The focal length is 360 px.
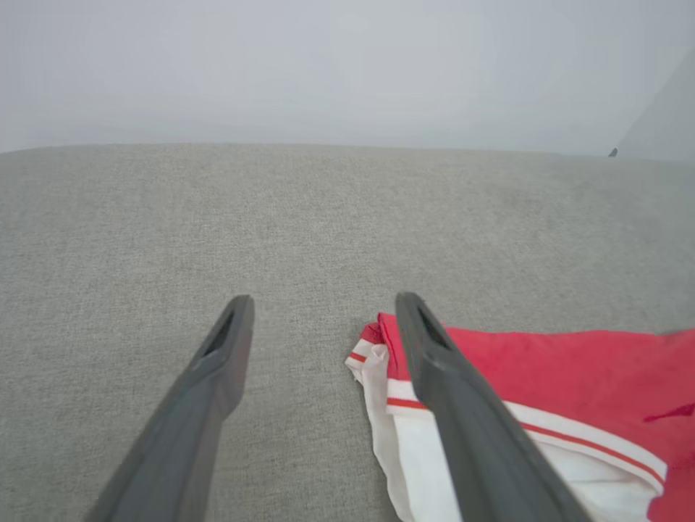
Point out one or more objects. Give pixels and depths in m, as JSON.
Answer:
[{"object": "garment", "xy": [591, 377], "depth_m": 0.237}]

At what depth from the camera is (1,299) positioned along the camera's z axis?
0.223 metres

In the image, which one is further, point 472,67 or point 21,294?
point 472,67

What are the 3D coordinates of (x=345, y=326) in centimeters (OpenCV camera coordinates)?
(-0.1, 4.4, 24.3)

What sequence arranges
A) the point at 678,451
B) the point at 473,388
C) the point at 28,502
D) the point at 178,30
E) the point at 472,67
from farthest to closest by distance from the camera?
the point at 472,67
the point at 178,30
the point at 678,451
the point at 28,502
the point at 473,388

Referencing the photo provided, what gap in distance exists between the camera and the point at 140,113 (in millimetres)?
455

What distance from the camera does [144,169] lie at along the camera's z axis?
1.094 ft

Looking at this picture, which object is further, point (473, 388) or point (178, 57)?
point (178, 57)

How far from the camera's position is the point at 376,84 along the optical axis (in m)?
0.505

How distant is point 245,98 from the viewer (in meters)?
0.475

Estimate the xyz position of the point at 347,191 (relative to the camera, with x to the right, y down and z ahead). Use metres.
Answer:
(0.000, -0.068, 0.344)

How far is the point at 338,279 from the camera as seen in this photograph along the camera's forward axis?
268 mm

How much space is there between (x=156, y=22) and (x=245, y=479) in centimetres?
46.7

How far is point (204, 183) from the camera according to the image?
32.5 cm

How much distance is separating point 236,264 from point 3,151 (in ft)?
1.499

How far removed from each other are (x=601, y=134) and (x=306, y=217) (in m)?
0.676

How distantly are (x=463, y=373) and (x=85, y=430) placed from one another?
0.207m

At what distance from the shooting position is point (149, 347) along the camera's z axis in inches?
8.44
